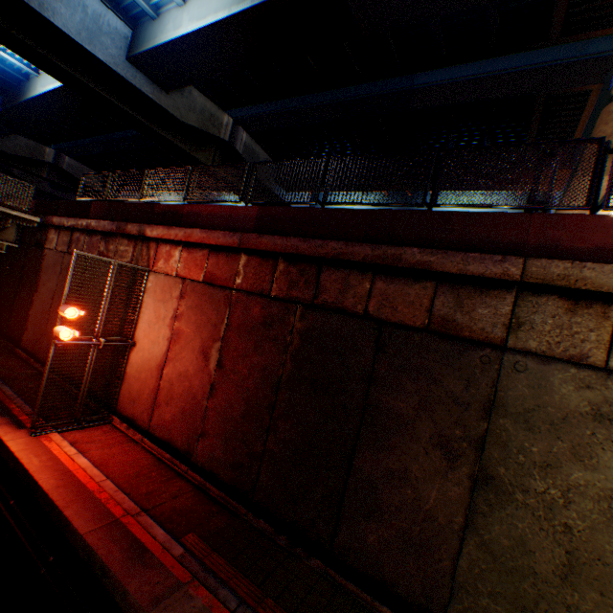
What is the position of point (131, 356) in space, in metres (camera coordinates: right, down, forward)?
(-5.60, 1.61, 9.82)

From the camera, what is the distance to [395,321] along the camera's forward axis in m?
5.82

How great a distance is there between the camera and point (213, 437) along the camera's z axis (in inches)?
304

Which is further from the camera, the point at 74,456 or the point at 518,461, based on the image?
the point at 74,456

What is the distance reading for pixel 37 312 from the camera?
13.7 metres

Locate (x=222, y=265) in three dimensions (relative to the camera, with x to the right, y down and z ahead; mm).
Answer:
(-2264, -1100, 8281)

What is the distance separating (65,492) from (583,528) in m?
9.00

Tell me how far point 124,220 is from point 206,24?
763 cm

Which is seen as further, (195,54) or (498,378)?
(195,54)

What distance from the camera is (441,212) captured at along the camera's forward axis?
19.2 ft

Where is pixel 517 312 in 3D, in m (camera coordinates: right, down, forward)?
(3.36, 0.10, 4.88)

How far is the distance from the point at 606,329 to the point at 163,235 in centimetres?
1042

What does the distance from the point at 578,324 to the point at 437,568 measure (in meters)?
4.46

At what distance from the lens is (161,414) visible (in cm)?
877

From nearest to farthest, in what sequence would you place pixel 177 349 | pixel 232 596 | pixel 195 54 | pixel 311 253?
1. pixel 232 596
2. pixel 311 253
3. pixel 177 349
4. pixel 195 54

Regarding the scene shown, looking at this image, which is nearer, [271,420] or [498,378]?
[498,378]

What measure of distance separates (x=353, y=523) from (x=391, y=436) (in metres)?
1.81

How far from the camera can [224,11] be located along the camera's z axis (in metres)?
10.6

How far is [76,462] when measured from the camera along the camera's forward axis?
286 inches

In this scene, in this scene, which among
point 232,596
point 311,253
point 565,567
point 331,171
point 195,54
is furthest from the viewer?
point 195,54

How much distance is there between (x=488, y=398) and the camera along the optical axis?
195 inches

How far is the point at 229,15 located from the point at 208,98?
7940 mm

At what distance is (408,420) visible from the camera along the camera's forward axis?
5.52 metres
